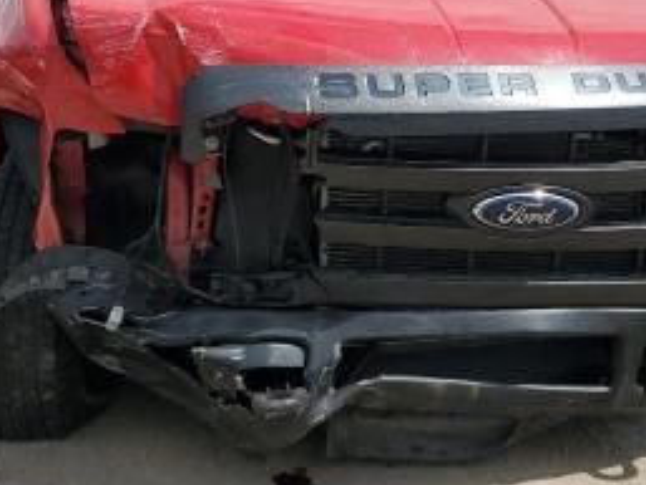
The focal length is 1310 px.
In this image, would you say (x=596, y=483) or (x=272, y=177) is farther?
(x=596, y=483)

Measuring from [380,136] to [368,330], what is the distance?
0.45 m

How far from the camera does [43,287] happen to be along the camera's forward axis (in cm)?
307

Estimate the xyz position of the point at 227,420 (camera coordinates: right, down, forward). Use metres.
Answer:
(-0.21, 0.40, 3.04)

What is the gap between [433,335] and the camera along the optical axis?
2.99 meters

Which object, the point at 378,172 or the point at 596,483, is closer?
the point at 378,172

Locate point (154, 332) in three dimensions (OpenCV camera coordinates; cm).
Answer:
(-37, 20, 297)

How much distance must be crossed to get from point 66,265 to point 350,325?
0.67m

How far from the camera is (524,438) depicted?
3417mm

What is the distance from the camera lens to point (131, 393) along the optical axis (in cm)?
387

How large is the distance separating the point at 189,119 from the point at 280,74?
0.70 feet

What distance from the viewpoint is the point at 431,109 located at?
277cm

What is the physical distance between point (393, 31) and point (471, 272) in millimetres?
580

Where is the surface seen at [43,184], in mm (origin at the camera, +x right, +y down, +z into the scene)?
(-643, -137, 3100)

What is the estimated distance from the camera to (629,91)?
2848 millimetres

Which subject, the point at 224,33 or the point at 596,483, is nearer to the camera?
the point at 224,33

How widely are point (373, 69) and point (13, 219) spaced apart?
3.79 feet

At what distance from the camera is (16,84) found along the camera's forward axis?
314 centimetres

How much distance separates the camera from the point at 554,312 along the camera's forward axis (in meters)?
3.03

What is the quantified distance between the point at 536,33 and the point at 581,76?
0.16m

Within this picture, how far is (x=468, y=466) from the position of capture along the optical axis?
3494 mm
